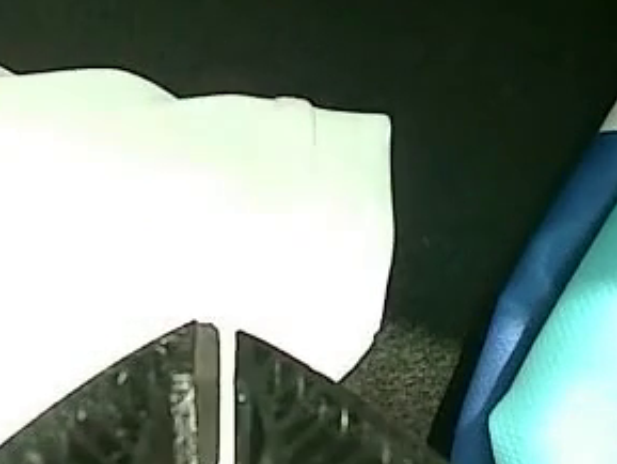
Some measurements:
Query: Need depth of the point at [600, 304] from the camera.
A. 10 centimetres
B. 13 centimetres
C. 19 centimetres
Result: C
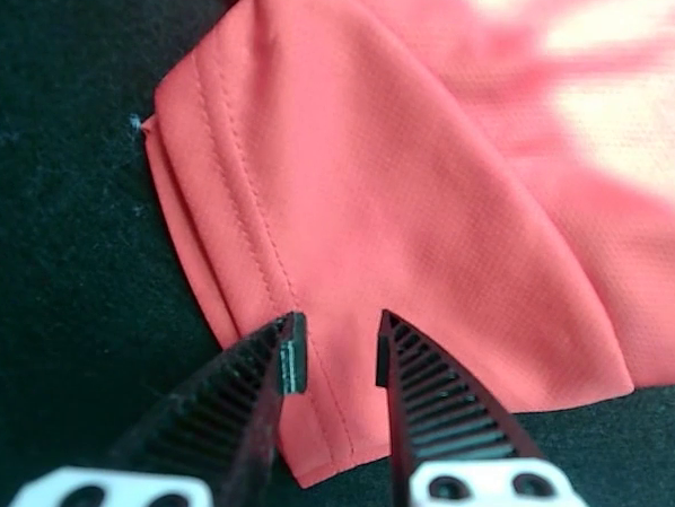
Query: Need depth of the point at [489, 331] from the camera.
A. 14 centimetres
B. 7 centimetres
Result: A
